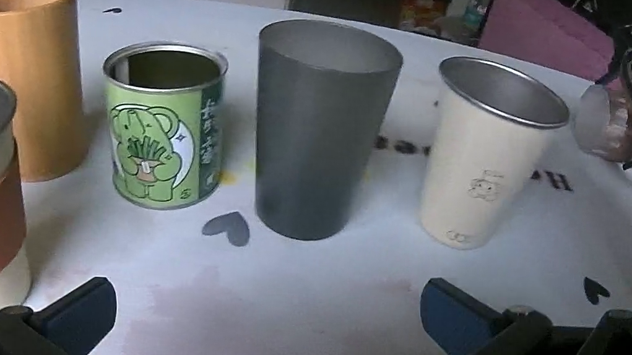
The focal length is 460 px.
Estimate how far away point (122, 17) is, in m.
0.546
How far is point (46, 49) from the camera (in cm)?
23.0
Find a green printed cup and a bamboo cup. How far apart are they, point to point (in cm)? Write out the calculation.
Green printed cup: pixel (168, 140), depth: about 24.0 cm
Bamboo cup: pixel (23, 28), depth: about 21.4 cm
Gap in the image plane: about 9.9 cm
Depth gap = 24.0 - 21.4 = 2.6 cm
Straight-line distance = sqrt(gap in the image plane^2 + depth gap^2) = sqrt(9.9^2 + 2.6^2) = 10.2 cm
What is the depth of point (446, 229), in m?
0.259
